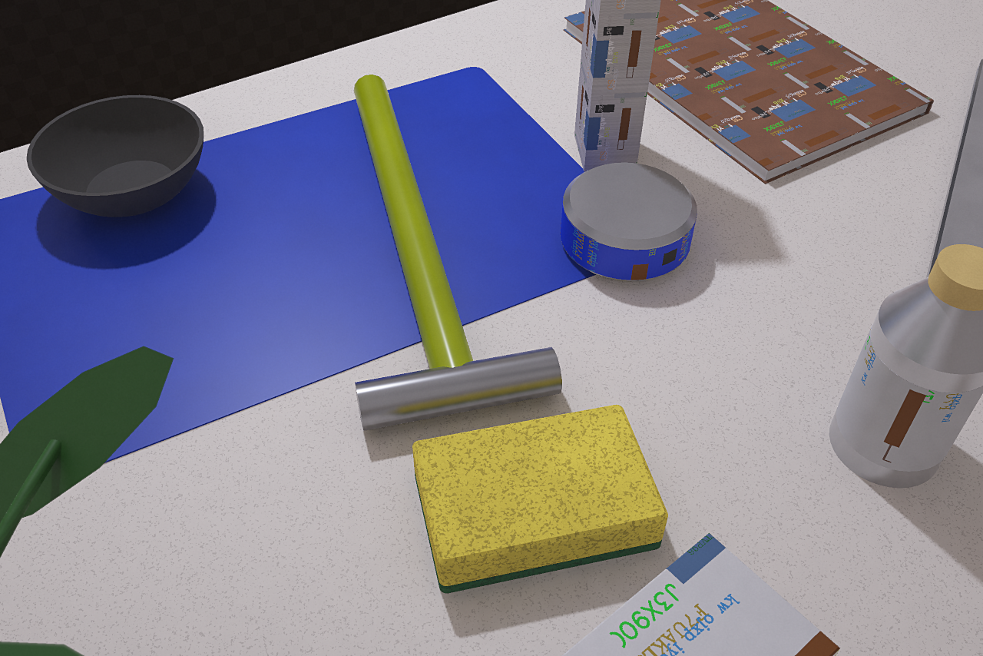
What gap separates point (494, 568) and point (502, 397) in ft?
0.34

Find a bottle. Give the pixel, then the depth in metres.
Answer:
[915,376], 0.446 metres

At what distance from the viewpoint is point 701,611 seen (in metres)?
0.39

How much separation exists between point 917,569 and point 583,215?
0.27 m

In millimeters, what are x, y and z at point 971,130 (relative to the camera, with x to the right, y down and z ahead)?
(352, -144, 705)

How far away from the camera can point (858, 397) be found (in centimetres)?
48.5

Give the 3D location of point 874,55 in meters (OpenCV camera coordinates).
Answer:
(0.318, -0.226, 0.800)

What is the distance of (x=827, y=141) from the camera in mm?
693

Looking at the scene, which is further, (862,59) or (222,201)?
(862,59)

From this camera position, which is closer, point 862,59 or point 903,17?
point 862,59

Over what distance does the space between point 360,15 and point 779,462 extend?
2.739 ft

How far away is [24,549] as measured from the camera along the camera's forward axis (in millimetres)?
472

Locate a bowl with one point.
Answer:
[117, 154]

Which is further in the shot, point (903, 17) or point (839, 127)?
point (903, 17)

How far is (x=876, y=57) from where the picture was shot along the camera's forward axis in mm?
798

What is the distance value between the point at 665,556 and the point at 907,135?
0.42m

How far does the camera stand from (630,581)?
463mm

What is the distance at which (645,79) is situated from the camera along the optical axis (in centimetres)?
63.3

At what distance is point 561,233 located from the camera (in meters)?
0.62
